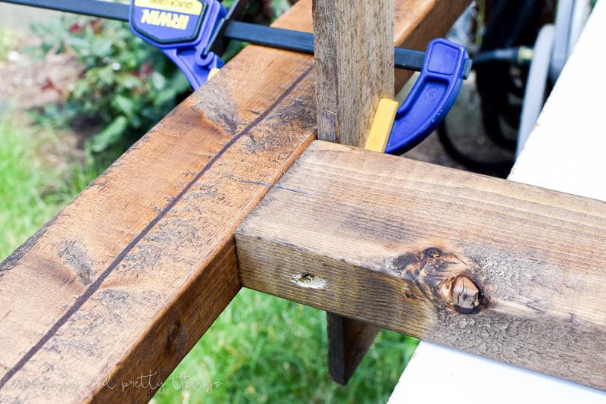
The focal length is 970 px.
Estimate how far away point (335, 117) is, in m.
0.721
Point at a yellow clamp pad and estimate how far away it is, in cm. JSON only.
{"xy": [382, 125], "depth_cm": 78.6}
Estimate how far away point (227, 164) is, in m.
0.717
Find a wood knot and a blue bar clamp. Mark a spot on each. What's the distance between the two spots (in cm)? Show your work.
Wood knot: at (443, 280), depth: about 63.0 cm
Blue bar clamp: at (420, 101), depth: about 79.6 cm
Gap in the image plane: about 13.3 cm
Depth gap = 79.6 - 63.0 = 16.6 cm
Straight-line distance = sqrt(gap in the image plane^2 + depth gap^2) = sqrt(13.3^2 + 16.6^2) = 21.3 cm
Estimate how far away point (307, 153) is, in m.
0.731
